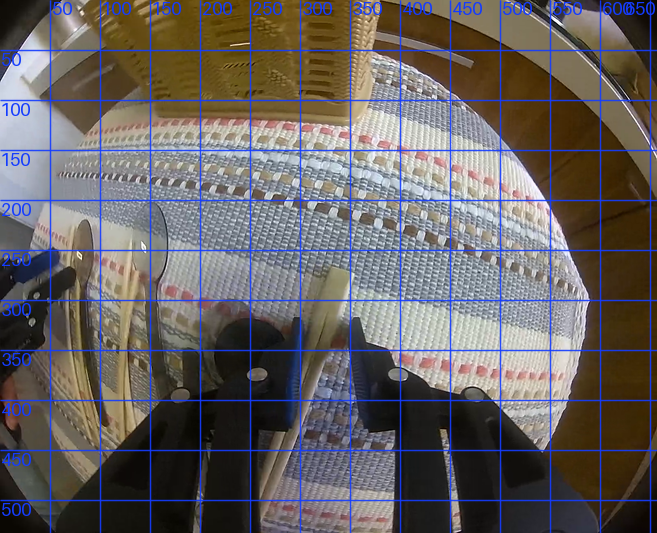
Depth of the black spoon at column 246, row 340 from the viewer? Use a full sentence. Seen from the camera, the black spoon at column 246, row 340 lies at a depth of 12.1 cm.
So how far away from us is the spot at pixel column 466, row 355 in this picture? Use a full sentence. Along the camera's viewing axis, the spot at pixel column 466, row 355 is 12.3 cm out.
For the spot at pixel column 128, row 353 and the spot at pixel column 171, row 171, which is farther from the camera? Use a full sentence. Depth comparison of the spot at pixel column 128, row 353 and the spot at pixel column 171, row 171: the farther is the spot at pixel column 171, row 171.
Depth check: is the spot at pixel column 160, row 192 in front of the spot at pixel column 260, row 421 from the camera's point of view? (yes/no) no
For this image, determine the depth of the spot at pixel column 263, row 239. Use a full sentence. The spot at pixel column 263, row 239 has a depth from the camera of 13.4 cm.
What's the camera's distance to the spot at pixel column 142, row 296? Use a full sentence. The distance from the camera to the spot at pixel column 142, row 296 comes out to 12.7 cm.
